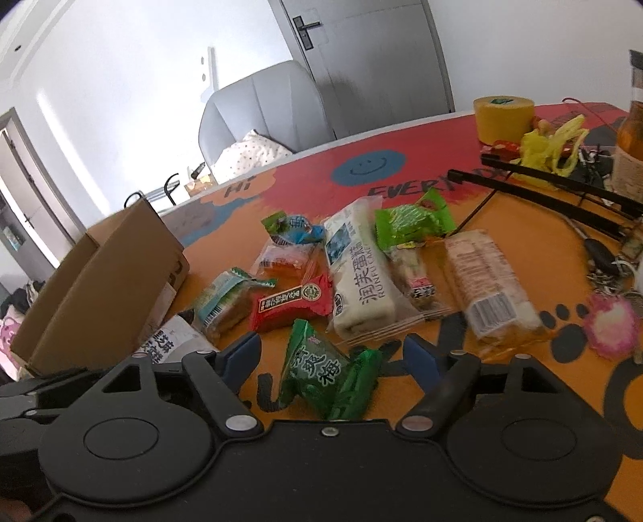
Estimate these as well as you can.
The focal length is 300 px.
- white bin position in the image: Can't see any white bin
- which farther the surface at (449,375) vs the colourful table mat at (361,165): The colourful table mat at (361,165)
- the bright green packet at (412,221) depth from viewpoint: 21.4 cm
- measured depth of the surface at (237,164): 89.5 cm
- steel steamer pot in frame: False
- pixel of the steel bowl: Not in this picture
